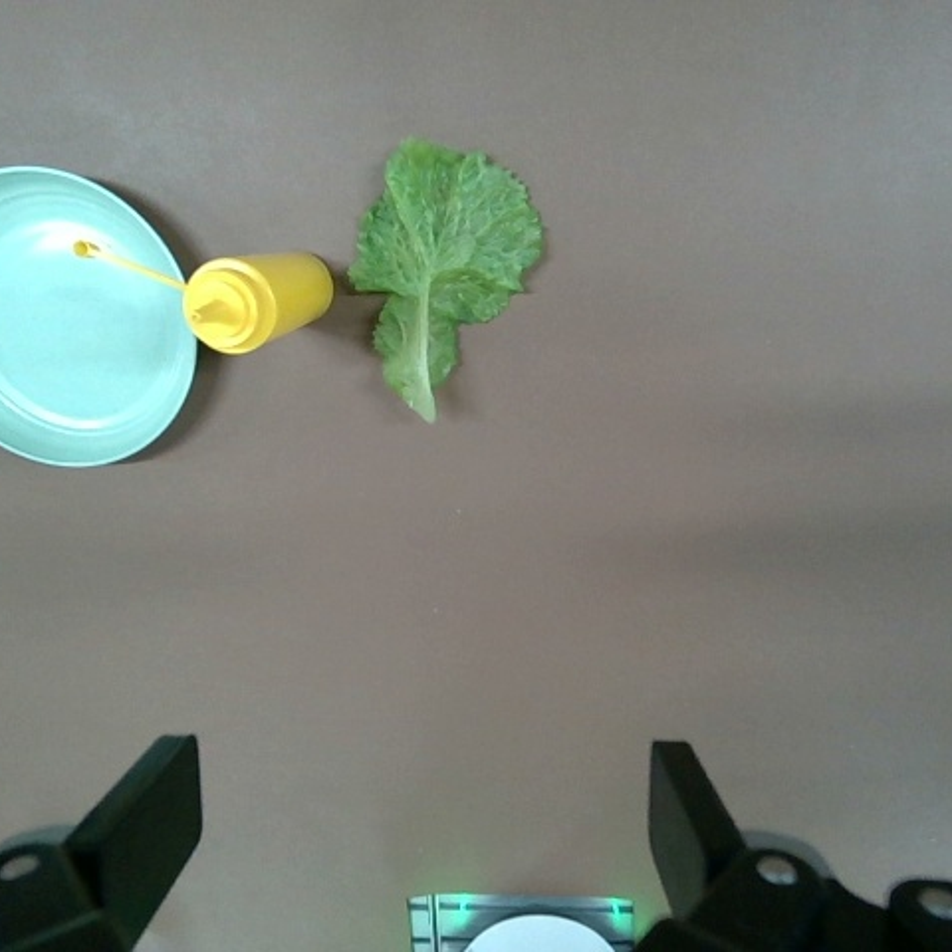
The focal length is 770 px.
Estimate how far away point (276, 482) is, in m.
0.564
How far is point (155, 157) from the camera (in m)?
0.500
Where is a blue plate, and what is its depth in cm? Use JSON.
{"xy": [62, 352], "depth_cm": 53.8}
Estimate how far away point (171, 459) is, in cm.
56.3
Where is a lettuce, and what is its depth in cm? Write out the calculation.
Location: (453, 233)
Edges: (374, 344), (495, 165)
Size in pixels = sqrt((495 - 374)^2 + (344 - 165)^2) = 216 px
Physical size: about 13.7 cm
Distance = focal length * physical size / size in pixels = 770 * 13.7 / 216 = 48.8 cm
